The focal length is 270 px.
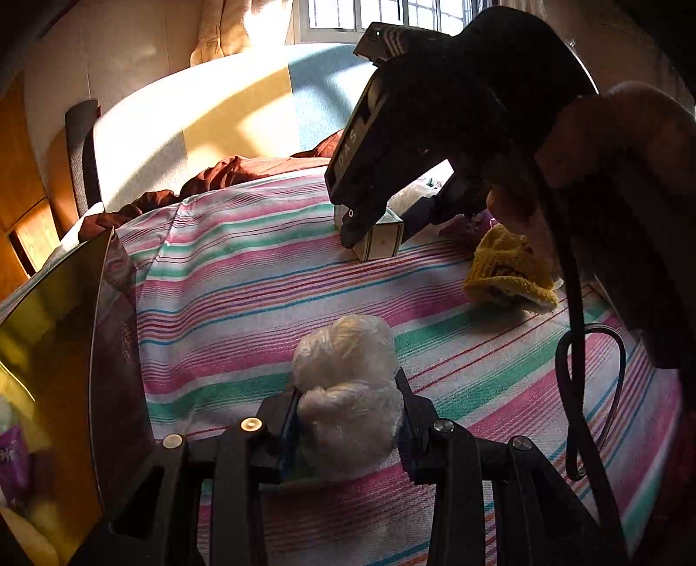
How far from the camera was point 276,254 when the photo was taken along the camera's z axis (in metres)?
0.21

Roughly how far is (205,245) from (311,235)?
105 millimetres

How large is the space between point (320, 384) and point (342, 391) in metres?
0.01

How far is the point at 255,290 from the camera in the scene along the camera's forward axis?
0.580ft

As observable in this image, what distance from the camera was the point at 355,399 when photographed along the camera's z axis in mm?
84

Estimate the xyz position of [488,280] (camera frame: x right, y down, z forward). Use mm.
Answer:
(85, -14, 143)

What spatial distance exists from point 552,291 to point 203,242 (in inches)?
11.68

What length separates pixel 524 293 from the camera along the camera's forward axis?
0.13 m

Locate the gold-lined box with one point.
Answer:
(74,314)

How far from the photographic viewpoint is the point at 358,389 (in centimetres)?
8.6

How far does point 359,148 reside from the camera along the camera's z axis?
9.4cm

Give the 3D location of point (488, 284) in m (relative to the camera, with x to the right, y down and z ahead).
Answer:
(0.086, -0.012, 0.145)

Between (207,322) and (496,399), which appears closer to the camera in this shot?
(496,399)

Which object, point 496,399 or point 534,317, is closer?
point 496,399

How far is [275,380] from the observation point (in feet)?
0.42

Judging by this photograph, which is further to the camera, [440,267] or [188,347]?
[440,267]

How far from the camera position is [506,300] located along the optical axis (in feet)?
0.49

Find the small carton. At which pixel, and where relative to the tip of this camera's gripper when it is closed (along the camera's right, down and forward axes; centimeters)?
(383,242), offset (2.7, -8.0, 5.9)

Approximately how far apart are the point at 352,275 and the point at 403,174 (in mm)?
87
